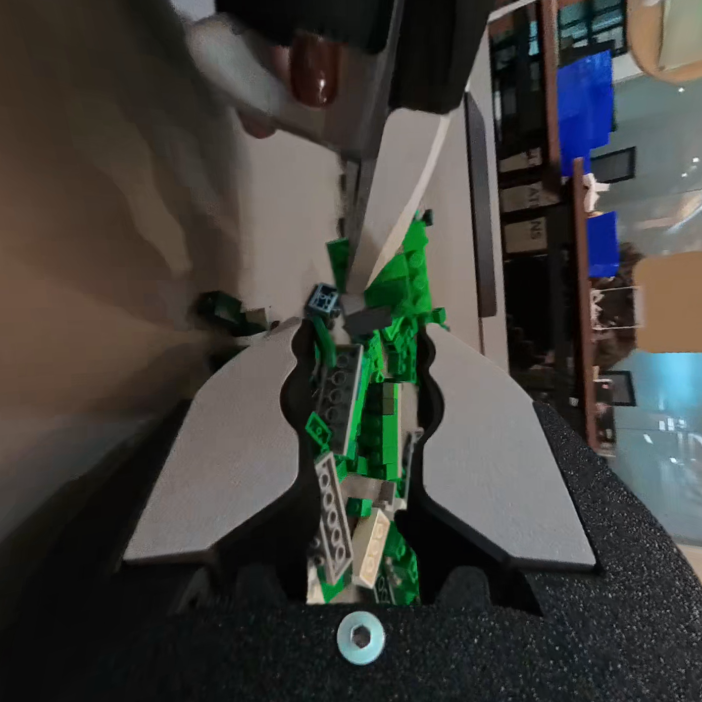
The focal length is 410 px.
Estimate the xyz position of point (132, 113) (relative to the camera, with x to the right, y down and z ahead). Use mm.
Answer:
(-58, -63, 112)

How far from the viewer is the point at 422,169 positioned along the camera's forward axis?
0.324 feet

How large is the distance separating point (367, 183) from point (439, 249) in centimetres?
25.0

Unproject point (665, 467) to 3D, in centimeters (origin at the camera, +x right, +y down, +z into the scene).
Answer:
(260.8, 96.2, 326.2)

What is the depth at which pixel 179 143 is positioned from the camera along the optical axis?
12.4 centimetres

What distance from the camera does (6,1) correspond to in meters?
0.089

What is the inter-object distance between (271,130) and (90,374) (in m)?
0.086

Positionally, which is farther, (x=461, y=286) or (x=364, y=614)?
(x=461, y=286)

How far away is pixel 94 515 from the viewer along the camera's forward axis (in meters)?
0.069

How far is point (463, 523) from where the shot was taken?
66 millimetres

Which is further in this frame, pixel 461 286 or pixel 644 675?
pixel 461 286

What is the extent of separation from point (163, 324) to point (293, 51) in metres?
0.075

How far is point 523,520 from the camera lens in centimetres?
6.6

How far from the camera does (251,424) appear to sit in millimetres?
86

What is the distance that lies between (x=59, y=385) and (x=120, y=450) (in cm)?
2.2

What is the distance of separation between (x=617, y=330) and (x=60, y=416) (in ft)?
5.823

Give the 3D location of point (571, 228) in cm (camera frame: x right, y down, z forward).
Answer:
(84.1, -46.5, 152.3)

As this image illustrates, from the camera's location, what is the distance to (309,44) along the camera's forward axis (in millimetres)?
86

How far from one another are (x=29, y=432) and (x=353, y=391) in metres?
0.107

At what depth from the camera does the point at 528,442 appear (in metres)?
0.081
